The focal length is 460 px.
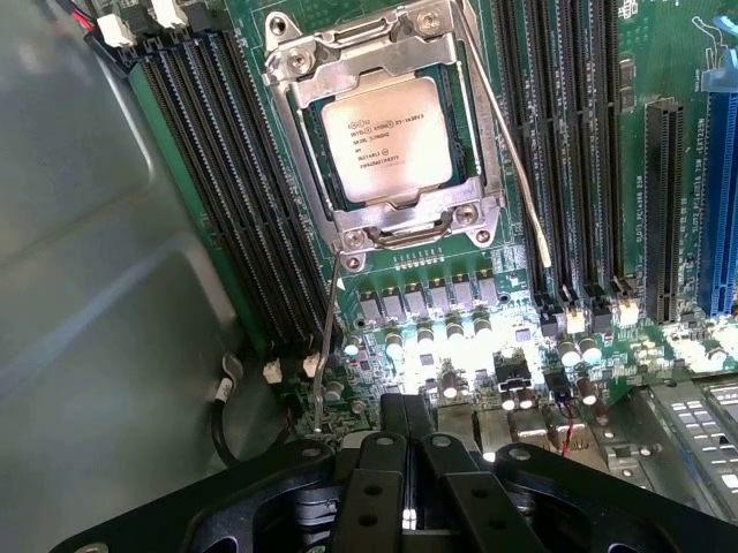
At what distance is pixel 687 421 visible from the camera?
0.198 meters

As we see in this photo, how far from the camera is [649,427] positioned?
20.7 cm

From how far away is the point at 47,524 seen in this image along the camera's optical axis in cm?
11.7

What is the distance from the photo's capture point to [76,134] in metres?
0.148

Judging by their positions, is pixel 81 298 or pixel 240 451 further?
pixel 240 451

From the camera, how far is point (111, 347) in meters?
0.148

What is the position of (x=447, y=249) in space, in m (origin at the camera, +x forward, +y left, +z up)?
(0.194, -0.034, 0.014)

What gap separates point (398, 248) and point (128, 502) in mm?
131

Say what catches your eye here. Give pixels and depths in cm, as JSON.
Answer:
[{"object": "cpu", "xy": [385, 141], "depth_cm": 16.7}, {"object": "green motherboard", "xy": [513, 278], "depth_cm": 19.7}]

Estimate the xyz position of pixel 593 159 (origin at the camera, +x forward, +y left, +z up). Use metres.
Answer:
(0.169, -0.084, 0.046)

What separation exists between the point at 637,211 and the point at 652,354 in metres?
0.074

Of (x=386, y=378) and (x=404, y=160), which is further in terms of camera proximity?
(x=386, y=378)

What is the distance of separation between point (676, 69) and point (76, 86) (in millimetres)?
204

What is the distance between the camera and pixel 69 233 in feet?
0.454

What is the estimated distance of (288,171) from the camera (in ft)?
0.604

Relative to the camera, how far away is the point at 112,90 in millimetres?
169

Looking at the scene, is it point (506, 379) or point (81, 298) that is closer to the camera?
point (81, 298)

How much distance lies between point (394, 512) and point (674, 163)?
15.6 centimetres
